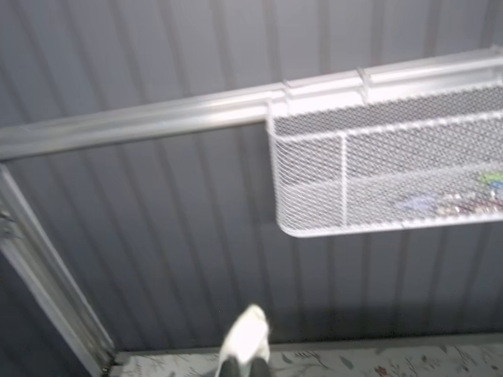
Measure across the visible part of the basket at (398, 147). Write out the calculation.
True size ≈ 15.9 cm
Edge pixels: (474, 59), (491, 220)
Apparent size = √((491 − 474)² + (220 − 59)²) = 162 px
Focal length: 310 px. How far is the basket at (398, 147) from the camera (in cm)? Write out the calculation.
Distance from the camera = focal length × true size / apparent size = 310 × 15.9 / 162 = 30.4 cm
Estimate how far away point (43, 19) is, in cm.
36.0
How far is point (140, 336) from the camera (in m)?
0.669
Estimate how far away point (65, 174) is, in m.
0.467
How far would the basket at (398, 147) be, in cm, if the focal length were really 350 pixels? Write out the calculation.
Distance from the camera = focal length × true size / apparent size = 350 × 15.9 / 162 = 34.4 cm
